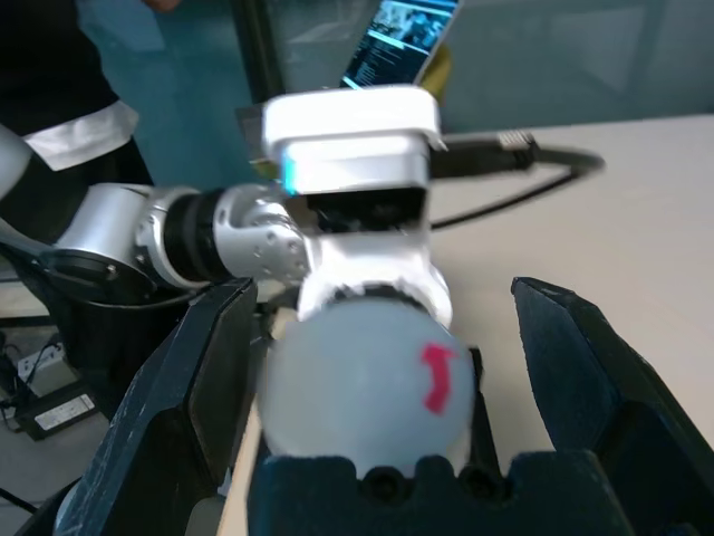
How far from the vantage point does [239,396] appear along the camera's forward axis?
10.4 centimetres

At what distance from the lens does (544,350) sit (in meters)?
0.105

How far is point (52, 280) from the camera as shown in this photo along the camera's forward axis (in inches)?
10.68

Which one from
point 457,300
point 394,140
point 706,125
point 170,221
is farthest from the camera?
point 706,125

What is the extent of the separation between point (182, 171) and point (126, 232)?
893 millimetres

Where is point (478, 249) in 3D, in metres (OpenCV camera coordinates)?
(0.129, -0.017, 0.442)

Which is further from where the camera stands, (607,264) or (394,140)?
(607,264)

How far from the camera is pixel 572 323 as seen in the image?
0.310 feet

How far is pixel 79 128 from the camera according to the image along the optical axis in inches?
26.16

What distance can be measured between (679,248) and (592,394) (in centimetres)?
42.4

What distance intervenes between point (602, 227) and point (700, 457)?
0.443 metres

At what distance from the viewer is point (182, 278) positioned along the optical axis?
0.267 metres

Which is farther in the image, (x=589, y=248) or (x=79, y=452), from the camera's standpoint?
(x=79, y=452)

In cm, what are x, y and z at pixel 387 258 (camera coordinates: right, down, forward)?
(1.7, -0.4, 19.3)

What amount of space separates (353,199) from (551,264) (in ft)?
1.035

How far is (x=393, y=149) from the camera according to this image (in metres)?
0.152

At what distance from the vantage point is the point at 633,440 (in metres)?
0.076

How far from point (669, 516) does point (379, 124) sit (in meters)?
0.124

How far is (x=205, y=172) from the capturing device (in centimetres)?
108.0

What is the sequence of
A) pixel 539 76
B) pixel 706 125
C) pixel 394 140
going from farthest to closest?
pixel 539 76 > pixel 706 125 > pixel 394 140

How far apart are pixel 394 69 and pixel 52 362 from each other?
3.576 ft

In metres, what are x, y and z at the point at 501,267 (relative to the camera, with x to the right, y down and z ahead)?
(0.144, 0.001, 0.416)

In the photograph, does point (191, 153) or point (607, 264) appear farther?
point (191, 153)
